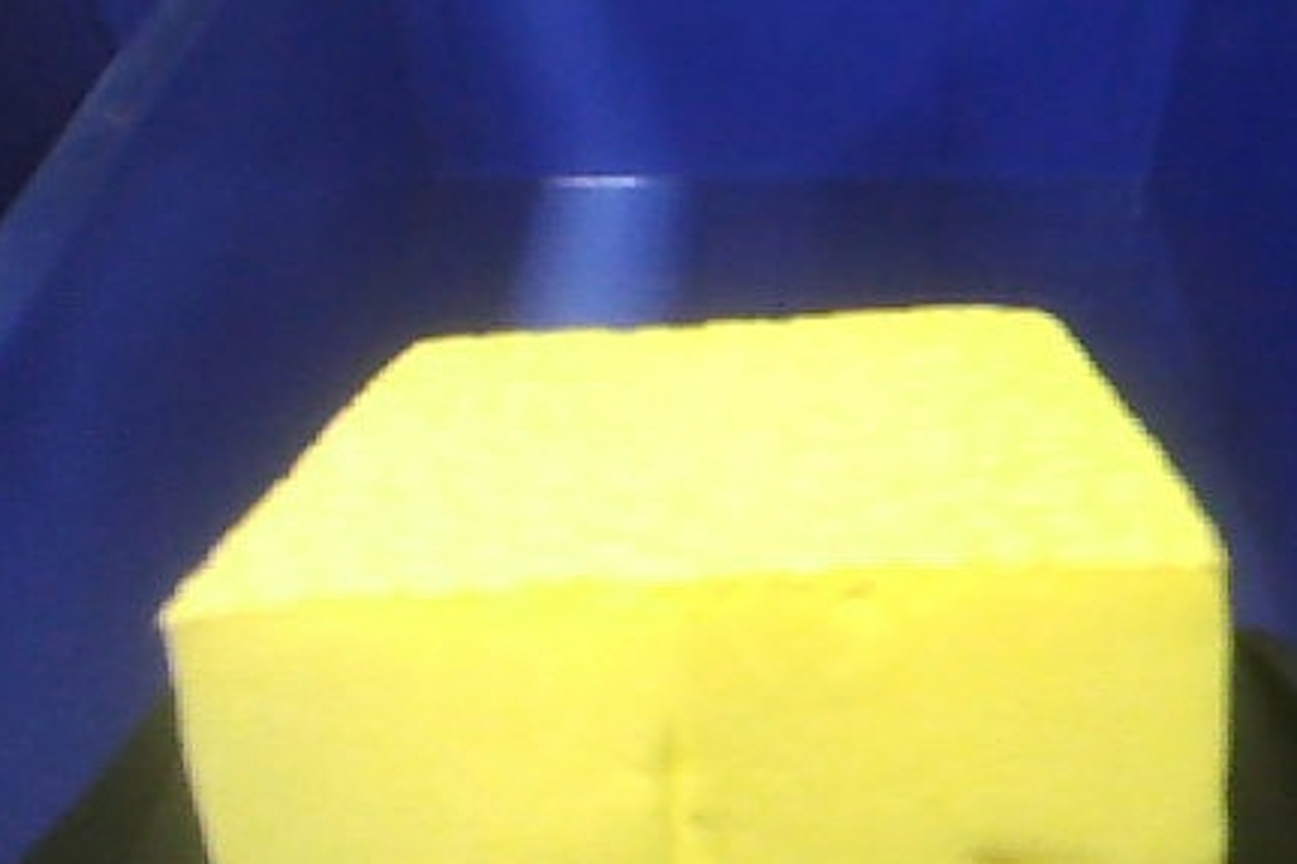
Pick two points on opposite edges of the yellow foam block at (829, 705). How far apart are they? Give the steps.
Actual span ≈ 5.3 cm
Opposite edges: (176, 705), (1229, 705)
Apparent span = 1229 - 176 = 1053 px
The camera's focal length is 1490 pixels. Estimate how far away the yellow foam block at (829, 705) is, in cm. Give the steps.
Distance from the camera = focal length × actual span / apparent span = 1490 × 5.3 / 1053 = 7.5 cm
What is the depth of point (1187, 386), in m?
0.54
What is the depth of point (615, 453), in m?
0.08
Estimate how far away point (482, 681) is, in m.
0.07
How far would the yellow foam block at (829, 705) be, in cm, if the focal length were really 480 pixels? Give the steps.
Distance from the camera = focal length × actual span / apparent span = 480 × 5.3 / 1053 = 2.4 cm
